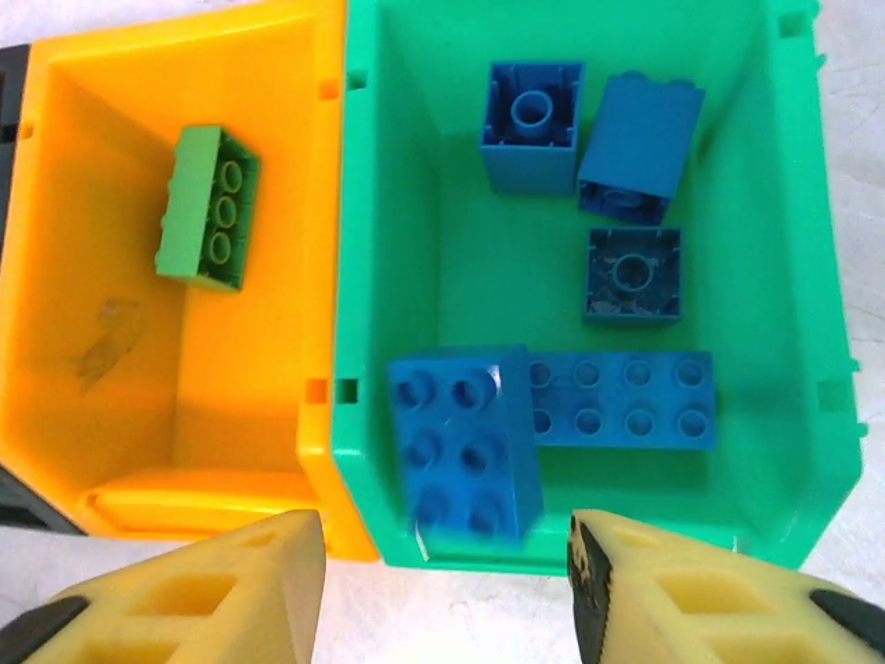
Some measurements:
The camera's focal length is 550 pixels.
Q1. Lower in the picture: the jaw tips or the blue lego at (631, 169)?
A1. the jaw tips

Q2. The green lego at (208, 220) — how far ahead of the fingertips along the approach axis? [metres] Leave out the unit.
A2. 0.15

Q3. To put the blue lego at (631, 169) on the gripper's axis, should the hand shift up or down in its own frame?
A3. up

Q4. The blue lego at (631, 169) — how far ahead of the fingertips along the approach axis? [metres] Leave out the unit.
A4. 0.12

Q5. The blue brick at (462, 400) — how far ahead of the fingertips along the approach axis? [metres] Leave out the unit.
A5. 0.05

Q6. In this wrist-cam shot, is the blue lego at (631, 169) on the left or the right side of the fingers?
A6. right

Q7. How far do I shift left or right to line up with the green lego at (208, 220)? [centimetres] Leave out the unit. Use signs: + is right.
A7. -10

